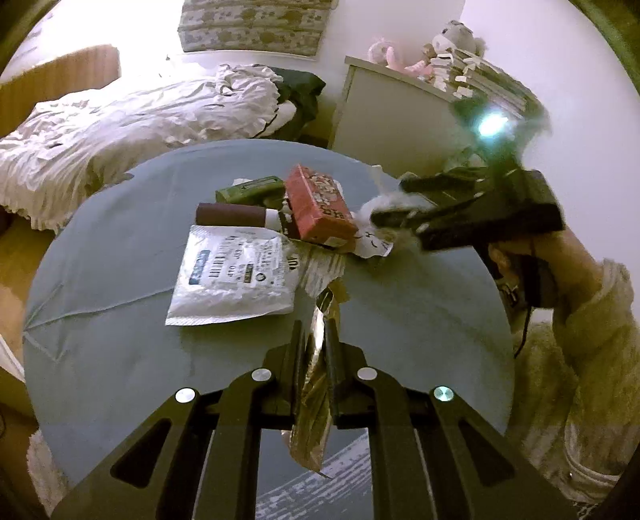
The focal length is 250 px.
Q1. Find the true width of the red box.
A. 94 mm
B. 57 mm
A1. B

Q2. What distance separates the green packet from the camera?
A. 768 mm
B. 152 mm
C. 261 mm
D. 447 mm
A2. C

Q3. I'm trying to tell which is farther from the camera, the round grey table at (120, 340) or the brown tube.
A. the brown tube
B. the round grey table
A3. A

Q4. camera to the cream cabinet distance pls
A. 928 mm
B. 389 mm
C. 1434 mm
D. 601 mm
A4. D

